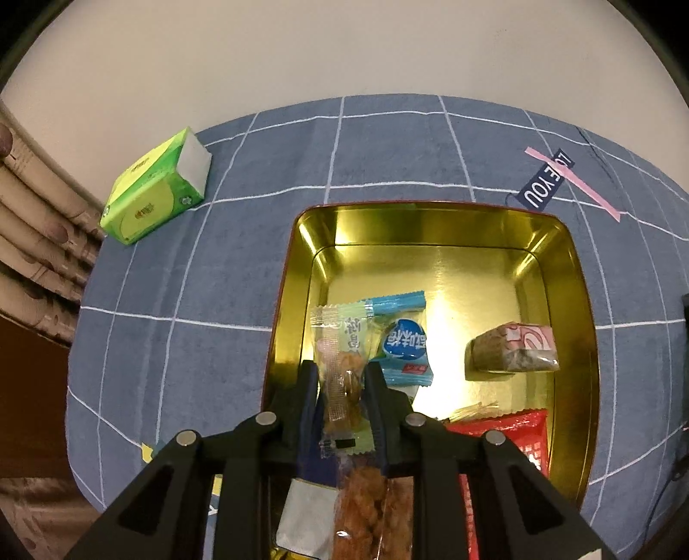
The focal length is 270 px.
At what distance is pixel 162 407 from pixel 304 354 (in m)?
0.141

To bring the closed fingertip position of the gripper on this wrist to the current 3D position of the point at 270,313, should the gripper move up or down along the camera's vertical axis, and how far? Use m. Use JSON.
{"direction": "up", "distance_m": 0.023}

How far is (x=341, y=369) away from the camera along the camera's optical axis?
0.119 metres

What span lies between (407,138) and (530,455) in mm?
276

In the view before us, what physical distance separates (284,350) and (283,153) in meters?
0.218

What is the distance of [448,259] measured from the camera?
6.81 inches

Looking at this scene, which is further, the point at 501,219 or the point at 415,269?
the point at 415,269

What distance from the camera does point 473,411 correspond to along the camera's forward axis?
0.439 feet

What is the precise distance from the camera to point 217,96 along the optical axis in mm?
271

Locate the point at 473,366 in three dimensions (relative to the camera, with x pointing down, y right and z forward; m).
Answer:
(0.043, 0.083, 0.147)

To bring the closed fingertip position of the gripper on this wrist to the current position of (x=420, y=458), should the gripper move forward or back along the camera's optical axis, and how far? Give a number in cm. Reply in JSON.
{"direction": "back", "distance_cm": 6.9}

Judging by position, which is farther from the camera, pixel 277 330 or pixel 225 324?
pixel 225 324

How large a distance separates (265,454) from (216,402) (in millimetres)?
126

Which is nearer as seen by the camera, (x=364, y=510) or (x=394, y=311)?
(x=364, y=510)

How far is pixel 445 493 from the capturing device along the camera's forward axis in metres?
0.047

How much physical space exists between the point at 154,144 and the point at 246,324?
43.8 cm

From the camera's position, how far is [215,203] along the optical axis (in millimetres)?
241

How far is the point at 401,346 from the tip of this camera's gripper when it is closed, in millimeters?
34

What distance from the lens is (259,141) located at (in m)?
0.268

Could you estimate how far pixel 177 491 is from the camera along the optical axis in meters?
0.043

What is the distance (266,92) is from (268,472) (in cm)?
40.1

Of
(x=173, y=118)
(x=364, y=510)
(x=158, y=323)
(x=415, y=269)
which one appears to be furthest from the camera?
(x=173, y=118)

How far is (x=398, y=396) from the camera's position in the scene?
93 mm

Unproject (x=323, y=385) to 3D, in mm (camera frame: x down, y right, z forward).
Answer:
(41, -7, 118)

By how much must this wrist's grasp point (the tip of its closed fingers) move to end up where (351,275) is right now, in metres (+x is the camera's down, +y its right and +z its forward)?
(-0.050, 0.008, 0.051)

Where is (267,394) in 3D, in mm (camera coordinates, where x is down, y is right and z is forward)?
(47, -35, 118)

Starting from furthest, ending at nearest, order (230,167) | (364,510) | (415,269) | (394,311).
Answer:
(230,167), (415,269), (394,311), (364,510)
